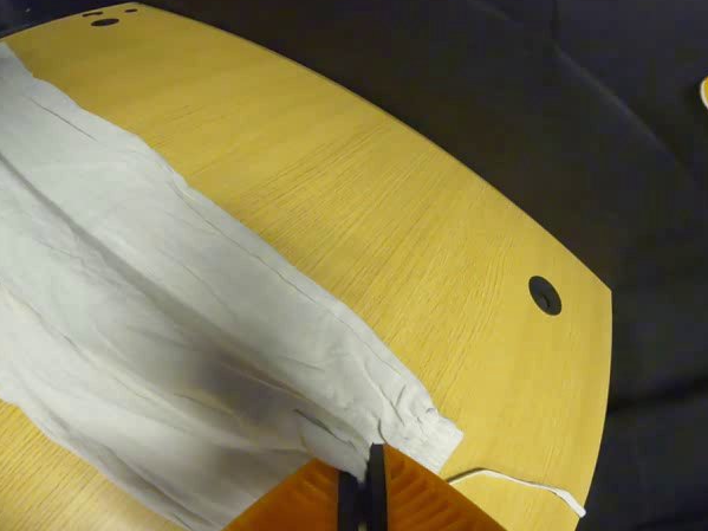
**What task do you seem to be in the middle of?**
I seem to be gripping a piece of pale fabric to move, spread or fold it.

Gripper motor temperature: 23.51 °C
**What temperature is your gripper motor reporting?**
23.51 °C

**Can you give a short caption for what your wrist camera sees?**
Gripper holding pale cloth over a table

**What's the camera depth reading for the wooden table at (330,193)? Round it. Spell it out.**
Thirty-five centimetres.

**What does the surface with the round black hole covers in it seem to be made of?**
Wood or wood-look laminate

